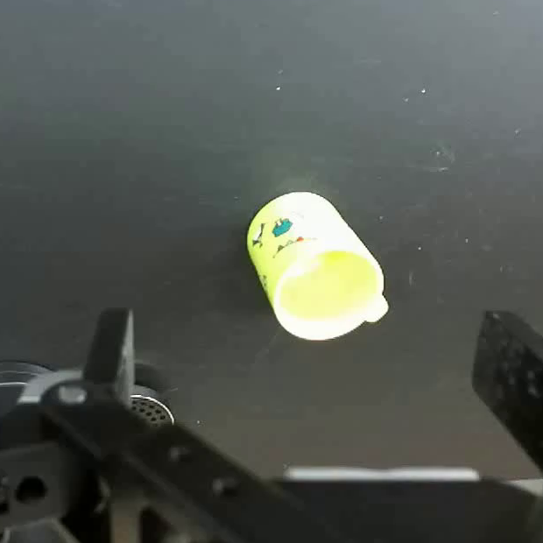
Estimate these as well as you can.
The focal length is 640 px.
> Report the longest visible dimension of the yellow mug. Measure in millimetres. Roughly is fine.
~125 millimetres
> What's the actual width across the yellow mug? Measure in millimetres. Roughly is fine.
~80 millimetres
